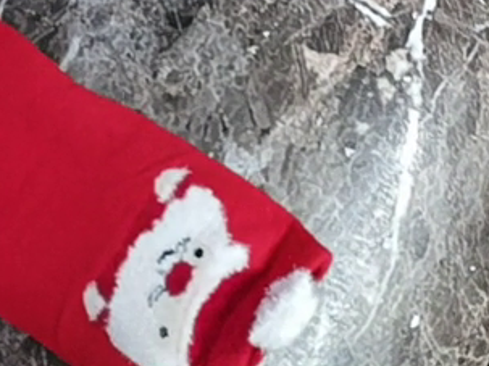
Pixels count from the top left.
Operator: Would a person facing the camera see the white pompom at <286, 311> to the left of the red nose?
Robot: Yes.
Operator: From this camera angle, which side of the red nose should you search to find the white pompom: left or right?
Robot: Right.
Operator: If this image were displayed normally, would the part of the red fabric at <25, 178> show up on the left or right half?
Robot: Left.
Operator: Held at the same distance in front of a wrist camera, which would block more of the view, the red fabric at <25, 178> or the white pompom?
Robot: The red fabric.
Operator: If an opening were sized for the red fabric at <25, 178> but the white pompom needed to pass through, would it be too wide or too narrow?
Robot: Too wide.
